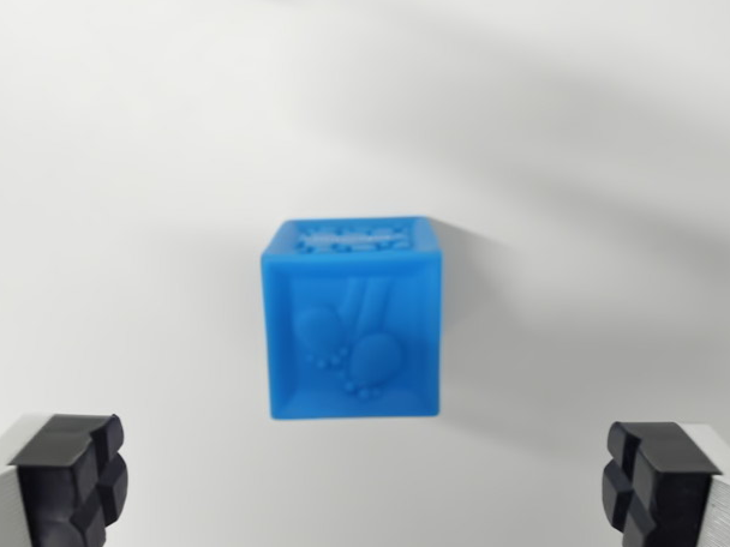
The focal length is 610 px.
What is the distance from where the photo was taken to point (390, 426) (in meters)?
0.249

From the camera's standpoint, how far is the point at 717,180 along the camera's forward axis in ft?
0.718

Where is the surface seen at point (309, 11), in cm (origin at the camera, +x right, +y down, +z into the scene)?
(-1.9, -8.8, 20.6)

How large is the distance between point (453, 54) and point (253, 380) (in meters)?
0.144

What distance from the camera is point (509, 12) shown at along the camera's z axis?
0.204 meters

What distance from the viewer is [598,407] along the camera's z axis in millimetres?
245

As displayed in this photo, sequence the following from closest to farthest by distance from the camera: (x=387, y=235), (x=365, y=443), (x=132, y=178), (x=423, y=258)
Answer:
1. (x=423, y=258)
2. (x=387, y=235)
3. (x=132, y=178)
4. (x=365, y=443)

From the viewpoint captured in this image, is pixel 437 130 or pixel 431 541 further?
pixel 431 541

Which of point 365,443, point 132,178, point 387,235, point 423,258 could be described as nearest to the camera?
point 423,258

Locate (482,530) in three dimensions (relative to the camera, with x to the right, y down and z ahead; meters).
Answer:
(0.051, 0.111, 0.263)

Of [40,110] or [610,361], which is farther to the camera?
[610,361]

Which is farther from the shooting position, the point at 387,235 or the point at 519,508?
the point at 519,508

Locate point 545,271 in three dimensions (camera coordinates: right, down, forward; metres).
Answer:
(0.068, -0.001, 0.229)

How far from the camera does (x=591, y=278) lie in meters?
0.230

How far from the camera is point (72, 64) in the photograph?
212 millimetres

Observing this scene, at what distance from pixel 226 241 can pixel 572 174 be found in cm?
12.9

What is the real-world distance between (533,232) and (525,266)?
0.014 metres

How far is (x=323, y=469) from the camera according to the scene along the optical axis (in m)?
0.255

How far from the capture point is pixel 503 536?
26.3cm

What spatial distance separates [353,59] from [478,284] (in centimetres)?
9.4

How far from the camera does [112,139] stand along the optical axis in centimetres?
21.9

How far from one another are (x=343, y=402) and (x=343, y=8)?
0.425ft

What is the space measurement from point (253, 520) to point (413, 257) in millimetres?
153
